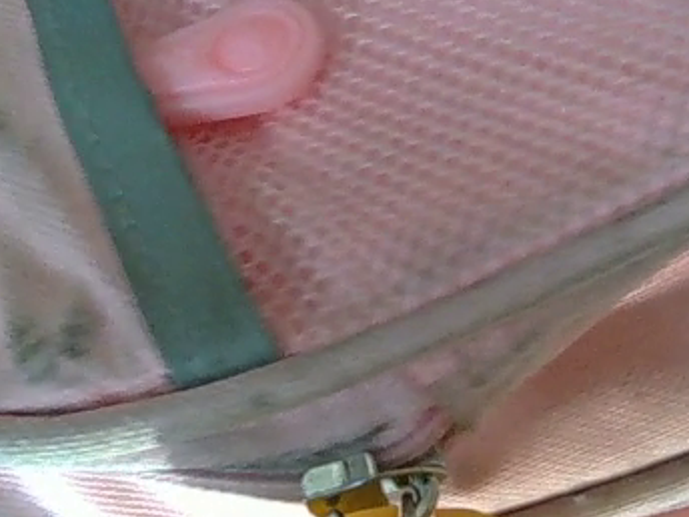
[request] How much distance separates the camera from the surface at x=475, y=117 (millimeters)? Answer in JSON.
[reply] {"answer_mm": 73}
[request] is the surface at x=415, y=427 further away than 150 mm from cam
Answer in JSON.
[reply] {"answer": false}
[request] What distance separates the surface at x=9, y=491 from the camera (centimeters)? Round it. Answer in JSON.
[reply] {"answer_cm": 10}
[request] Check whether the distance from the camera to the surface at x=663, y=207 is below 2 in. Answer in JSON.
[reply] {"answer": false}
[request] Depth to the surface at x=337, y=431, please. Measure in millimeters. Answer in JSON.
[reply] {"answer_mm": 74}
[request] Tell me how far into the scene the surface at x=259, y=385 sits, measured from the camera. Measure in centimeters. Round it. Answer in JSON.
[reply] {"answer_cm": 7}
